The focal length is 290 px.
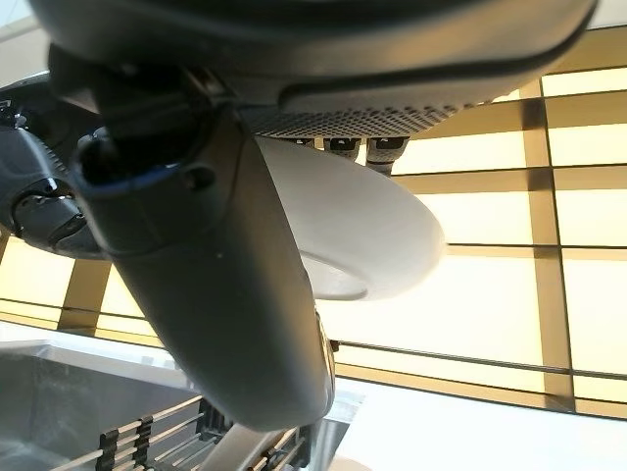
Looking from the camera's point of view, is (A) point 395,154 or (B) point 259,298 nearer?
(B) point 259,298

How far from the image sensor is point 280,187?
92 millimetres

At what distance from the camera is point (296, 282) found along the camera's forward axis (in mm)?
69

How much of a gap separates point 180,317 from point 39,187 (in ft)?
0.658

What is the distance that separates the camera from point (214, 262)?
0.055 metres

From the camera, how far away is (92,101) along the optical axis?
4.7 centimetres

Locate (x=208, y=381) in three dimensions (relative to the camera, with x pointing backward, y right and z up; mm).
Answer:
(-71, -25, -33)

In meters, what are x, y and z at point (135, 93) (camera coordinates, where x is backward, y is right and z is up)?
(-0.046, -0.027, 0.023)

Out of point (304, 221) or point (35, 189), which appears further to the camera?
point (35, 189)

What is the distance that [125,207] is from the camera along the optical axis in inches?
1.87

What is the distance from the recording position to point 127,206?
0.155ft

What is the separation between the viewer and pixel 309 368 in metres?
0.079

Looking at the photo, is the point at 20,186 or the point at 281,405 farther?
the point at 20,186

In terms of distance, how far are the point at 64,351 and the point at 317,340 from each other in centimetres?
81.6

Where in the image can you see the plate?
(363, 236)

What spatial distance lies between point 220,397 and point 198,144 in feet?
0.203

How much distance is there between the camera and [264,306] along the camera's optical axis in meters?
0.063

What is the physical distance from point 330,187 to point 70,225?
7.51 inches
